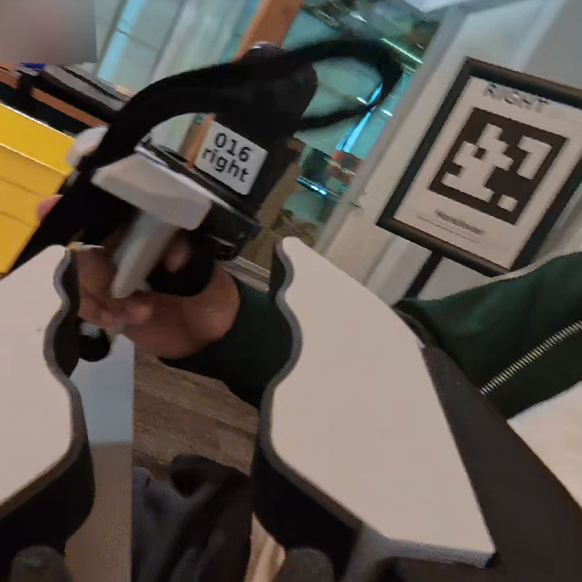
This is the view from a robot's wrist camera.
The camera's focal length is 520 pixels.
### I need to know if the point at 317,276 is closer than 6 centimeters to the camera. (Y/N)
N

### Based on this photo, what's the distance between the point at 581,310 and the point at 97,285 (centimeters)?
33.9 centimeters or so.

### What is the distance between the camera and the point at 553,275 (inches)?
I'd say 17.5 inches.

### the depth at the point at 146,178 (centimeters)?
Somewhere near 18.5 centimeters.

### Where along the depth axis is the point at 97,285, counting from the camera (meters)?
0.245 meters, roughly.

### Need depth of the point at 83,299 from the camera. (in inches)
About 9.9 inches from the camera.

